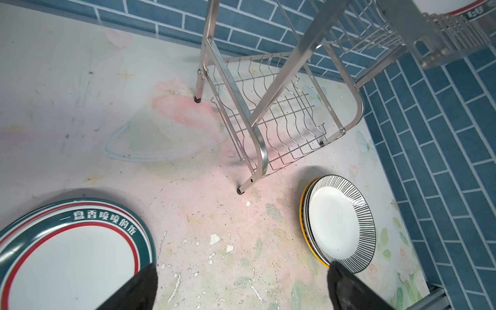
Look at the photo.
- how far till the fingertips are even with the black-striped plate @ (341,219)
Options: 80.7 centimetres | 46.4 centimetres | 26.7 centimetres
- 26.7 centimetres
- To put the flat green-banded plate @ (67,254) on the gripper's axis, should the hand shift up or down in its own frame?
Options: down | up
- down
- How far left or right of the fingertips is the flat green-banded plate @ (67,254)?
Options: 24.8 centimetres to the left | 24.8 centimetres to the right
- 24.8 centimetres to the left
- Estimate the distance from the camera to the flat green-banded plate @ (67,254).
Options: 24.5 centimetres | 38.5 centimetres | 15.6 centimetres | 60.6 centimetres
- 24.5 centimetres
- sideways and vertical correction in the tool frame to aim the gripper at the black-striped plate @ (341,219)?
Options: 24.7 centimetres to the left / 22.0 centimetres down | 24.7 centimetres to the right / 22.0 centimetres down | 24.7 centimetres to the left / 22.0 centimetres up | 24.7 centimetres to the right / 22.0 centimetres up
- 24.7 centimetres to the right / 22.0 centimetres down
